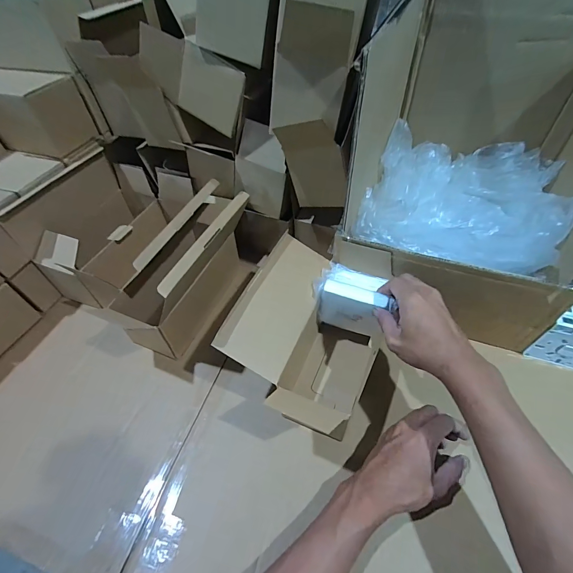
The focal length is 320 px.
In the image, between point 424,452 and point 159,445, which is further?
point 159,445

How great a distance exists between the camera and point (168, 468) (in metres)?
0.405

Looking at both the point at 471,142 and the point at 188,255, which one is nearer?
the point at 188,255

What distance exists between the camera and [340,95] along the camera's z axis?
38.1cm

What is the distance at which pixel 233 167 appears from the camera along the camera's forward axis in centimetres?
53.1

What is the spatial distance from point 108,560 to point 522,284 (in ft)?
1.873

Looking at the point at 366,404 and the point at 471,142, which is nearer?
the point at 366,404

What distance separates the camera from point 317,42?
0.347 metres

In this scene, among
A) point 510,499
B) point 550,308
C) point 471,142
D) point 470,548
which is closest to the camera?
point 510,499

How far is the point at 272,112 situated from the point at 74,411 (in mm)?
500

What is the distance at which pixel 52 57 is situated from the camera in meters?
0.502

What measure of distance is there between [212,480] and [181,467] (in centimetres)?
4.6

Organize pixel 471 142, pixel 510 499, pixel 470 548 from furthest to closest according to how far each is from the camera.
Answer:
pixel 471 142, pixel 470 548, pixel 510 499

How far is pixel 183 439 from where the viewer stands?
1.399 feet

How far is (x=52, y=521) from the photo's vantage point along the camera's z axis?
366 millimetres

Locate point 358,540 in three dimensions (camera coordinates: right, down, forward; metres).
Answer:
(0.071, 0.249, 0.312)

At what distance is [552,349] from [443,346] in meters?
0.257

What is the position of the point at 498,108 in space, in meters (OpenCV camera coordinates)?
(0.346, -0.290, 0.518)

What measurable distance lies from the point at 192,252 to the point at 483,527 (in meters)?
0.462

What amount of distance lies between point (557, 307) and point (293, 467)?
389 millimetres

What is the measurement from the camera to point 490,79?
0.496 m

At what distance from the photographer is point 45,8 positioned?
0.463 m

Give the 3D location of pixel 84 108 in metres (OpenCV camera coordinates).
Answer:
(-0.356, -0.313, 0.559)
